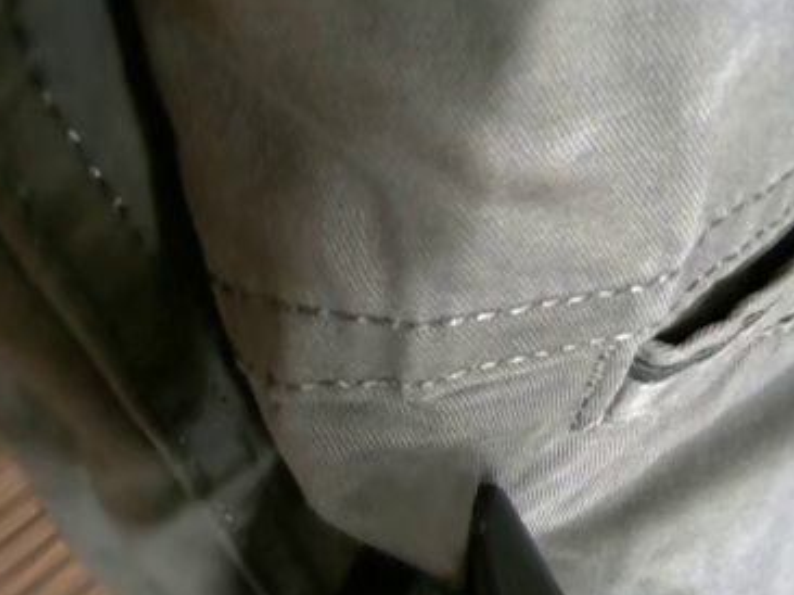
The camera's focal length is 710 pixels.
**Question:** Is the gripper's aim off the grey cloth at <703, 222> by no more than 0.023 metres? Answer yes or no.
**Answer:** No.

**Question:** If the end effector travels 0.07 metres straight along where it's pointed, does it stop short of the grey cloth at <703, 222>? Answer yes or no.
**Answer:** No.

